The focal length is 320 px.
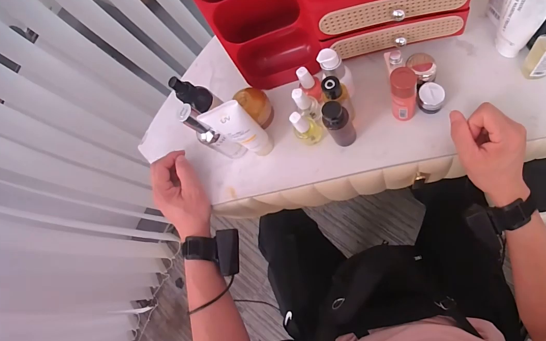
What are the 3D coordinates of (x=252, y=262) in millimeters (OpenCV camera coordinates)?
(-90, 344, 1175)

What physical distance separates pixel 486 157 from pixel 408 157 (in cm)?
11.0

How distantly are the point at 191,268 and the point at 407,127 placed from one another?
0.376 metres

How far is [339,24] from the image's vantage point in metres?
0.364

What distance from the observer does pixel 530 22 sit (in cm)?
27.7

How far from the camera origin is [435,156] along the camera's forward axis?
39.2 centimetres

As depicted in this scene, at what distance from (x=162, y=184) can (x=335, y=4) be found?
1.141 ft

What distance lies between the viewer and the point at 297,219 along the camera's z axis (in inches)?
26.74

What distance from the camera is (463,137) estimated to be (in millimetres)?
329

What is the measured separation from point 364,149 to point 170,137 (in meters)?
0.338

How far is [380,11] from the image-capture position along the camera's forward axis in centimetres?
34.2

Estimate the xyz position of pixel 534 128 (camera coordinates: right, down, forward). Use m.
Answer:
(0.361, -0.067, 0.334)

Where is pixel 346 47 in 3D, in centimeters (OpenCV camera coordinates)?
(9.4, -17.1, 40.8)

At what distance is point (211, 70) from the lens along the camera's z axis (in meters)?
0.553

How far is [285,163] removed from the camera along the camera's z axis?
0.460m

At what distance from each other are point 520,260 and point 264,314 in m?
0.980

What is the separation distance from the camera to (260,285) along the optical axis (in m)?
1.134

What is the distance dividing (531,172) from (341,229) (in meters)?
0.733
